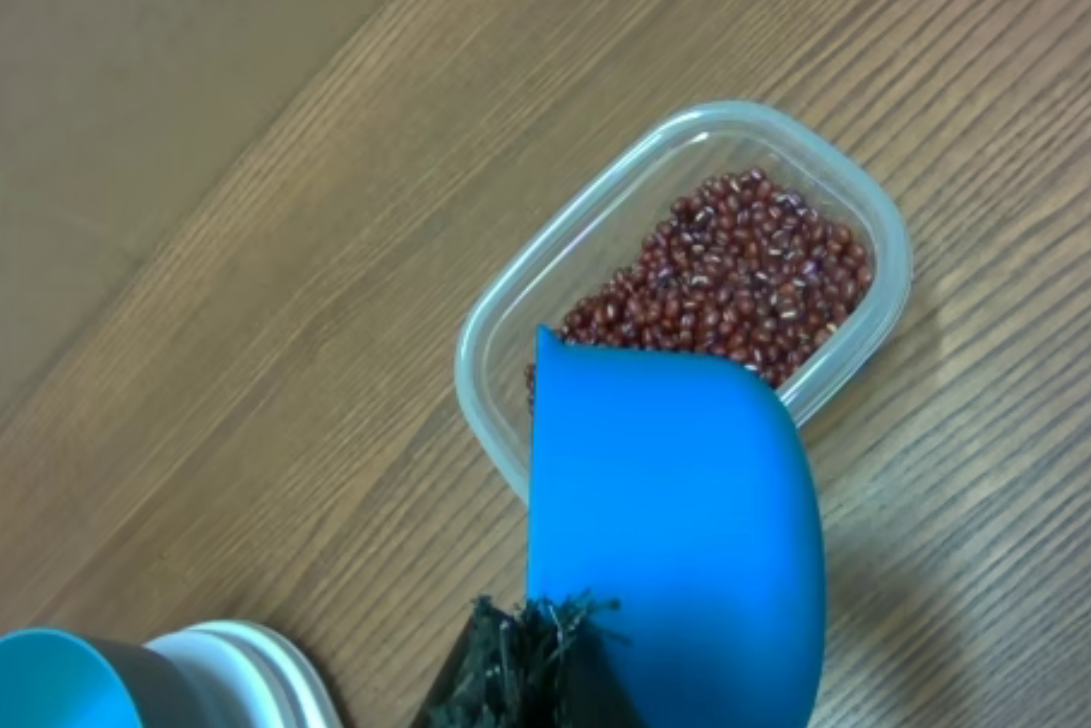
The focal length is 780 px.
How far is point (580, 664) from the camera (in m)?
0.08
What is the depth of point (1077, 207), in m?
0.29
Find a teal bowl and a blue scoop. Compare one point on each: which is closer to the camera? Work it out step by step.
Teal bowl: at (68, 719), depth ≈ 36.0 cm
Blue scoop: at (671, 481), depth ≈ 11.4 cm
Compare the depths: 11.4 < 36.0
Closer to the camera: blue scoop
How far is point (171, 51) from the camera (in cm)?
45.3
